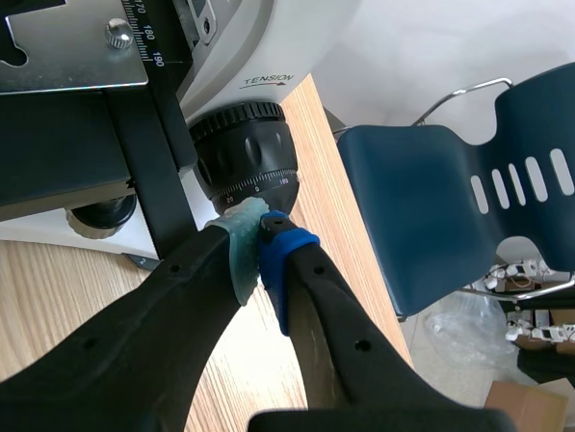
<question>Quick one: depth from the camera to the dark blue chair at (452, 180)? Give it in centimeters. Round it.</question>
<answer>Around 100 cm.</answer>
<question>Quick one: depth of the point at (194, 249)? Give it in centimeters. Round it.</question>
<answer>Around 10 cm.</answer>
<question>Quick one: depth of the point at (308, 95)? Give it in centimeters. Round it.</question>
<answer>Around 40 cm.</answer>
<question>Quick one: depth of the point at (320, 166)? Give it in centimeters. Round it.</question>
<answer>Around 39 cm.</answer>
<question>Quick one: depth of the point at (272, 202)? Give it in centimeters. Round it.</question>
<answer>Around 18 cm.</answer>
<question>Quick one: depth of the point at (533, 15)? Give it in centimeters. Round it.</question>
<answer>Around 81 cm.</answer>
